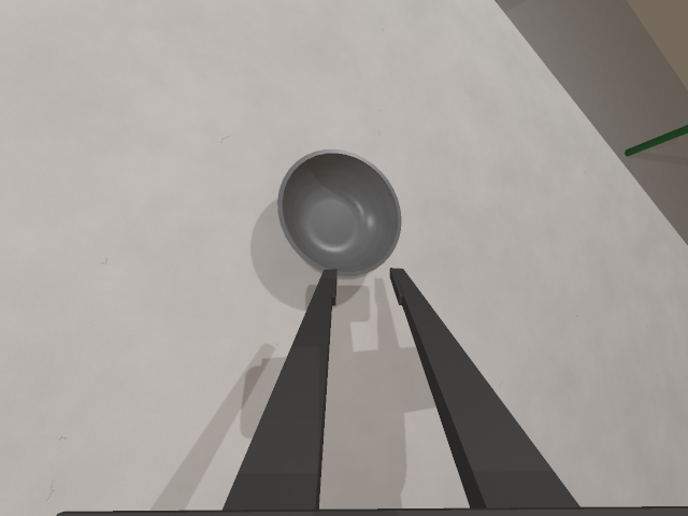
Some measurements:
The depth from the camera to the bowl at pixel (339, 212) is 21.2 cm.
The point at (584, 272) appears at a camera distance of 32.1 cm.
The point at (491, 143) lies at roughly 29.9 cm from the camera.
